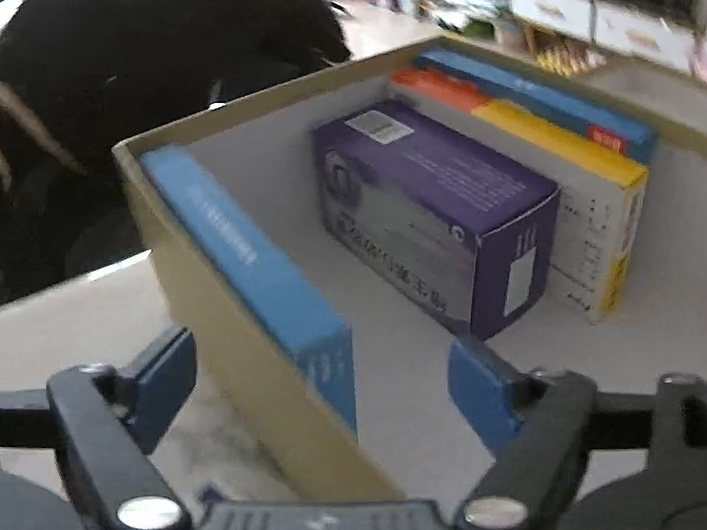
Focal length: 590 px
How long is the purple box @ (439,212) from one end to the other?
0.160m
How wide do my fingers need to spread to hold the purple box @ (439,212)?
0.097m
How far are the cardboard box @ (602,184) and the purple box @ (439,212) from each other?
0.085m
